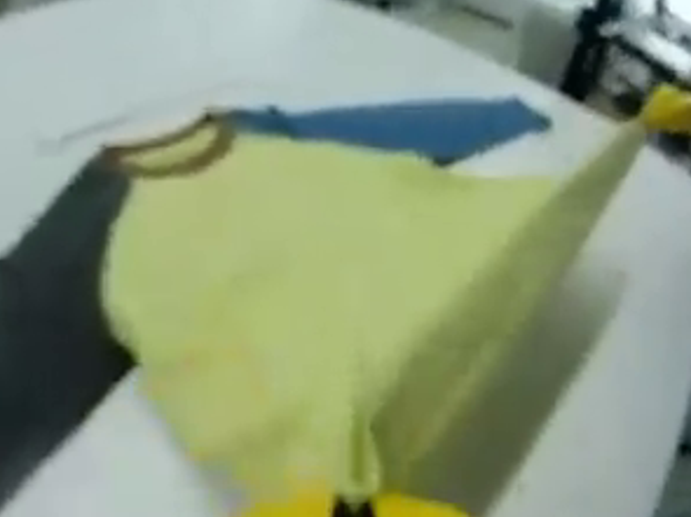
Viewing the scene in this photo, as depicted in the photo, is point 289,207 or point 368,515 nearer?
point 368,515

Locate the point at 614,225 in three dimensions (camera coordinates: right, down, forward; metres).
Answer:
(0.288, -0.038, 0.478)

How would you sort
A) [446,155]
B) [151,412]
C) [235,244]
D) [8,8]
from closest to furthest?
[151,412] < [235,244] < [446,155] < [8,8]

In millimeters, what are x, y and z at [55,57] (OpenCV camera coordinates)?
(-406, -287, 572)

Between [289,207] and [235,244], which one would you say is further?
[289,207]

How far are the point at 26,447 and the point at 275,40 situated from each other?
65.8 cm

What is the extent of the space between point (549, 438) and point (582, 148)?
475 millimetres

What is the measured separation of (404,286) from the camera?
1.142 ft

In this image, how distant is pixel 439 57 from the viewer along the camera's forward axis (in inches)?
30.51

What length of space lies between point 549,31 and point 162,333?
7.676 ft

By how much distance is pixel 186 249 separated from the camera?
1.098ft

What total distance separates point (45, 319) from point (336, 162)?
0.933 ft

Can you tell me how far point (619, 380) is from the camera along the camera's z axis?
1.044 feet

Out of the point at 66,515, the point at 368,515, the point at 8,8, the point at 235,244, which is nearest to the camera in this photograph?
the point at 368,515

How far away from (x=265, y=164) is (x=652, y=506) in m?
0.402

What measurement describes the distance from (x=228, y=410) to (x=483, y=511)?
14.7cm

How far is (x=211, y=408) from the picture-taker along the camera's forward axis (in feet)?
0.809

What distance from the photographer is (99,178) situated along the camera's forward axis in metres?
0.373

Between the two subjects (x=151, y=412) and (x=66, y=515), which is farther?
(x=151, y=412)

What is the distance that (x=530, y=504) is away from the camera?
0.239 m

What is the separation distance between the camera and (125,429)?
0.232 meters

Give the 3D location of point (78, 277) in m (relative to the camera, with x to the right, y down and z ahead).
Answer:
(-0.178, 0.011, 0.298)

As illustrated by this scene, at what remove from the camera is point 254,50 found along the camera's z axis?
659 millimetres
